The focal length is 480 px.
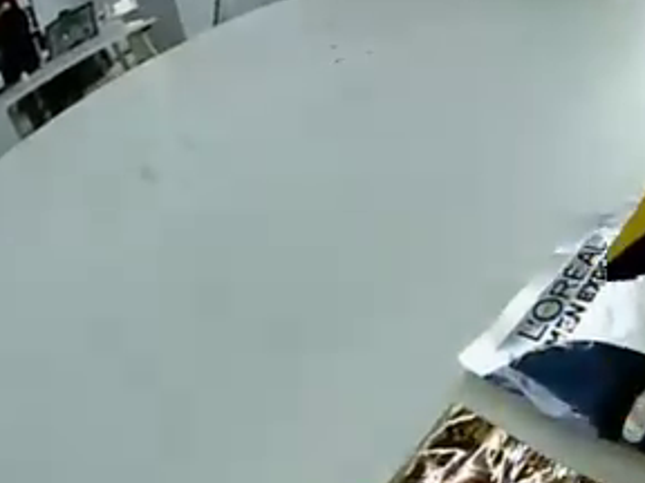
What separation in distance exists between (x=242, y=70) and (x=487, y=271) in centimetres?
46.5

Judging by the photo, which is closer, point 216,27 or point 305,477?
point 305,477

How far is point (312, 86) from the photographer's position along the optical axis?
0.441 metres

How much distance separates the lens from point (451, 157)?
10.82 inches

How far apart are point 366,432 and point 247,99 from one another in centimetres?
37.9

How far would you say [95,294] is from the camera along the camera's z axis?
276 millimetres

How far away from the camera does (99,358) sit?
0.229 m

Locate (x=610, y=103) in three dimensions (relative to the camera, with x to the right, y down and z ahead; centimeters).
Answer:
(20.0, -10.5, 28.5)

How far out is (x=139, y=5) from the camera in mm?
2649

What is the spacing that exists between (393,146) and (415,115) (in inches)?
1.84

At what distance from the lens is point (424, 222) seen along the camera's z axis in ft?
0.765

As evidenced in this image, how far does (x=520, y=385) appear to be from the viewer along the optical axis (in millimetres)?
146

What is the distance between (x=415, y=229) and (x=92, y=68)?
10.516 ft

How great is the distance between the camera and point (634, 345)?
13.9cm

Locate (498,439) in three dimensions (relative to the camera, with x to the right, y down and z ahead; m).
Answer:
(0.055, 0.065, 0.137)

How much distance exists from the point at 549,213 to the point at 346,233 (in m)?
0.103

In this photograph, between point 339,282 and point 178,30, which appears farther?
point 178,30

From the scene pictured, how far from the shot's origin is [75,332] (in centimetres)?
25.4

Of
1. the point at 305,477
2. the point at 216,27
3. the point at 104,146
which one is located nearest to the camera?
the point at 305,477

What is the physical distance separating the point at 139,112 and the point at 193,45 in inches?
13.72

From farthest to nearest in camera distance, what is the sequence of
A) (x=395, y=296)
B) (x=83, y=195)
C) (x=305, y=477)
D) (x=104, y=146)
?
(x=104, y=146) > (x=83, y=195) > (x=395, y=296) > (x=305, y=477)

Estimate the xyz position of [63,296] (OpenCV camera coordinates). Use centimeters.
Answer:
(-18.0, 3.2, 28.8)
